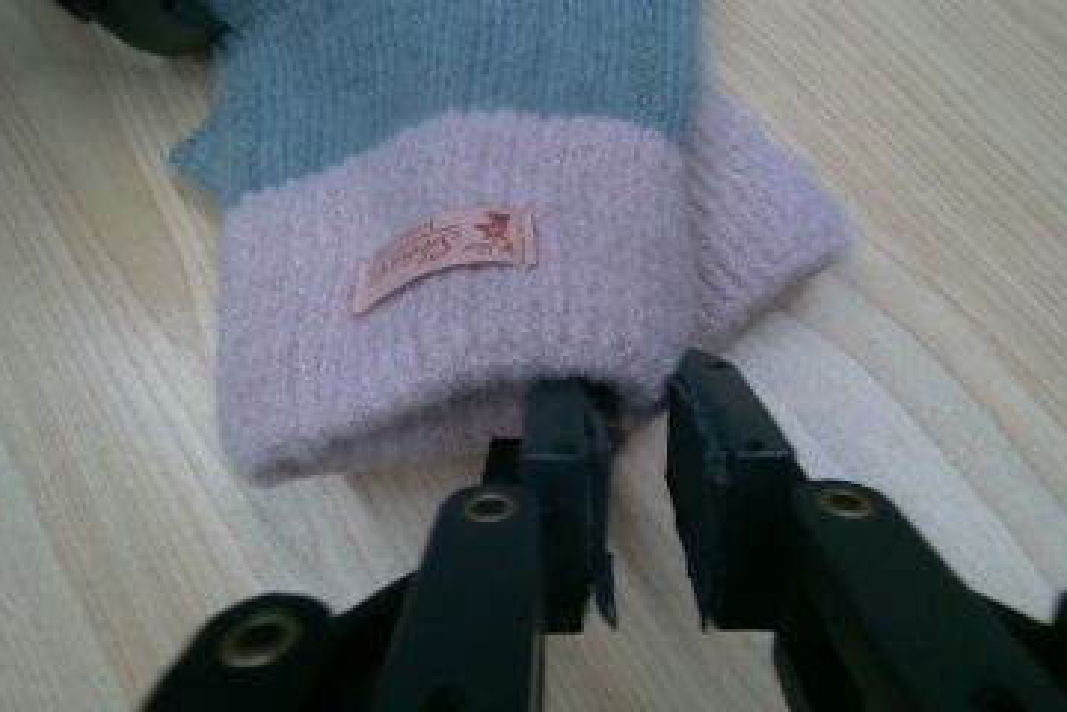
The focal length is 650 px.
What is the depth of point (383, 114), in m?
0.12
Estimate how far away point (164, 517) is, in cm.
12.2
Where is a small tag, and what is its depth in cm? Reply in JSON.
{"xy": [472, 235], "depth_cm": 9.2}
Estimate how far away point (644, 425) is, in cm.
11.4
